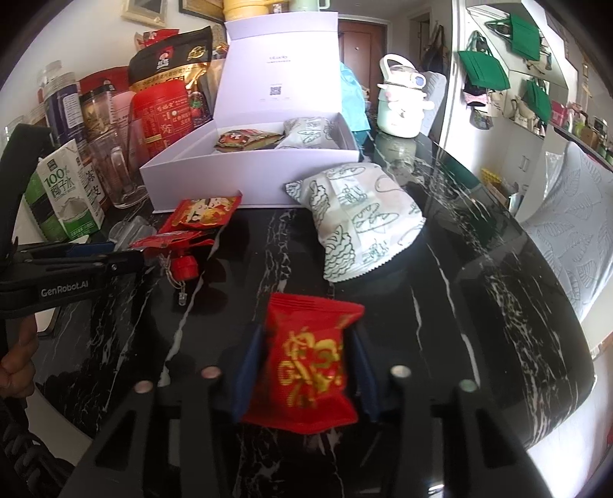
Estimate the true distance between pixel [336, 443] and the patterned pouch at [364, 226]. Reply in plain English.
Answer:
The vector from pixel [336, 443] to the patterned pouch at [364, 226] has a length of 12 centimetres.
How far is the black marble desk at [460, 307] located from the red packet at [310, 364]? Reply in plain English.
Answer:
Going straight from the black marble desk at [460, 307] to the red packet at [310, 364] covers 12 centimetres.
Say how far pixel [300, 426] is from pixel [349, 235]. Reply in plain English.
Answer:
The segment joining pixel [300, 426] and pixel [349, 235] has a length of 11 centimetres.
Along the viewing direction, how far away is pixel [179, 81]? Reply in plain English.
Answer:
Looking through the camera, pixel [179, 81] is about 25 centimetres away.
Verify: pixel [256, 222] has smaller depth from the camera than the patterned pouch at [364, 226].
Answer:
no
